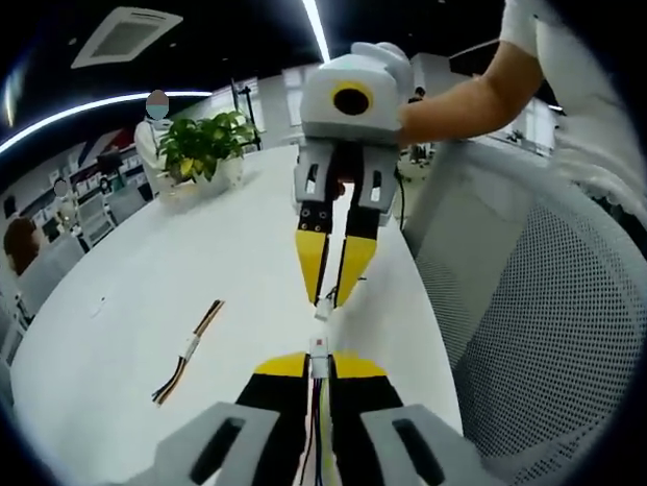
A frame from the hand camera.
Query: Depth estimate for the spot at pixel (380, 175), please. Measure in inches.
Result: 6.3 in
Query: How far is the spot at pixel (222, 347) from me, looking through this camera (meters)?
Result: 0.201 m
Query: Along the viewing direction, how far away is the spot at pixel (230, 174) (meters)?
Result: 0.707 m
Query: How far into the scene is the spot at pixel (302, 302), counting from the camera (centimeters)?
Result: 25.2 cm
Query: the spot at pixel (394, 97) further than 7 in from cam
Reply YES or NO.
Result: NO
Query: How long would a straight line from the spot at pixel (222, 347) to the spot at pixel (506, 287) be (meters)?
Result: 0.300 m
